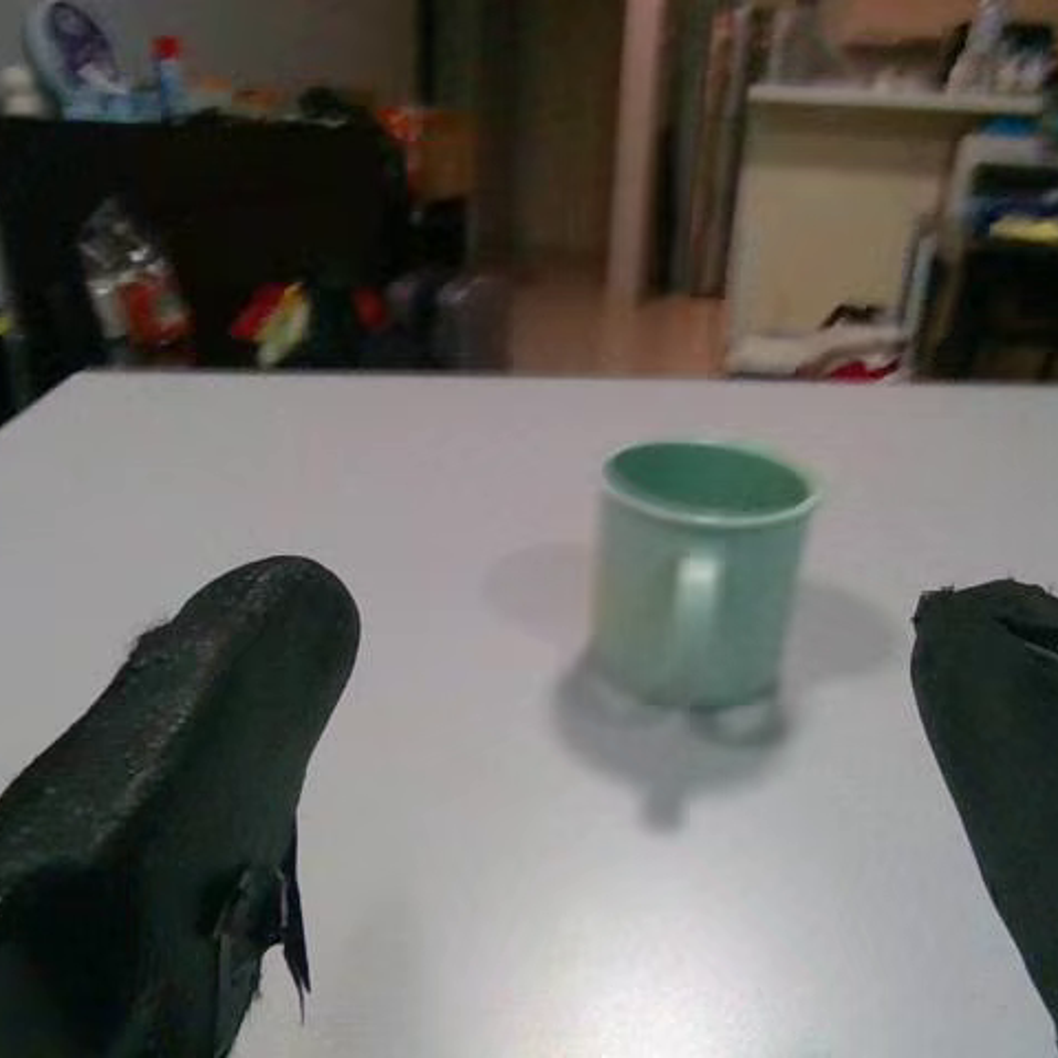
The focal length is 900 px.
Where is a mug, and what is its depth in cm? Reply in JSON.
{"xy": [702, 571], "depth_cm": 30.1}
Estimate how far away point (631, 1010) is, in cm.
22.4
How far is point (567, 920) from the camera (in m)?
0.248
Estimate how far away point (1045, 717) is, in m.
0.077
